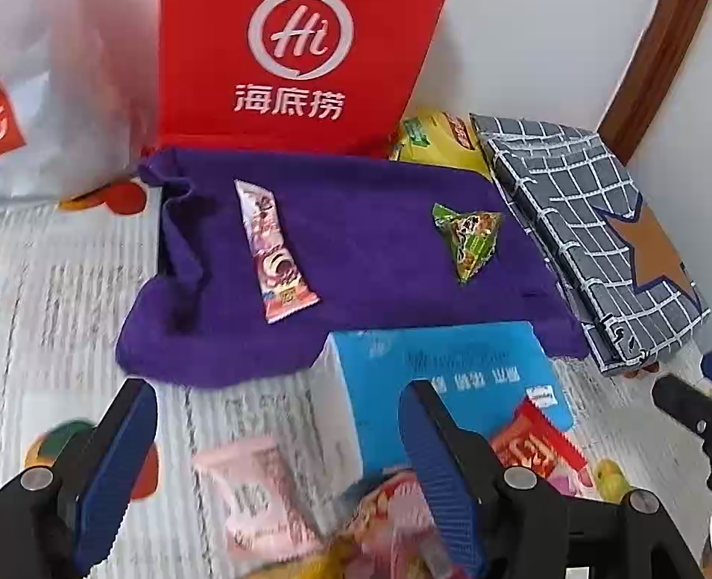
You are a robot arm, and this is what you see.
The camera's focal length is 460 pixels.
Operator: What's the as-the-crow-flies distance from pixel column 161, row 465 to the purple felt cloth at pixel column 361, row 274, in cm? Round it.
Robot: around 22cm
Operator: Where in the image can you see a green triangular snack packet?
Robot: column 465, row 233
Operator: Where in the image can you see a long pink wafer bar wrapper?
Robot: column 275, row 252
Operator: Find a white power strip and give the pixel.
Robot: white power strip not found
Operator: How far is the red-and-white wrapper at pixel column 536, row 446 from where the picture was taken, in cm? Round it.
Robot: around 22cm
